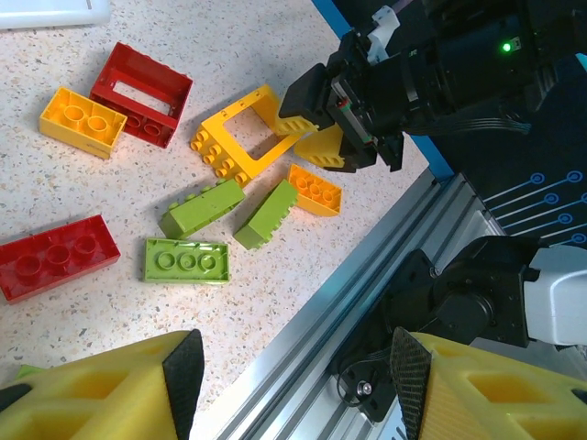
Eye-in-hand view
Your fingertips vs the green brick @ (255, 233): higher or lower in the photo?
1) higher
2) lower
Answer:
2
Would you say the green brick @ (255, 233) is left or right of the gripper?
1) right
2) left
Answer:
2
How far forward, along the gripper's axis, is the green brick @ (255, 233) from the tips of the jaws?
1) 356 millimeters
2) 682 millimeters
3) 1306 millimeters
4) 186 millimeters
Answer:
4
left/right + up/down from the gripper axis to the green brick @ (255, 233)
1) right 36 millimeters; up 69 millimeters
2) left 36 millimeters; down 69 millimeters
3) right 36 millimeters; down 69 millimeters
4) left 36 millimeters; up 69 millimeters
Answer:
2
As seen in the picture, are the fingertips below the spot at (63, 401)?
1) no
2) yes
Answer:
1
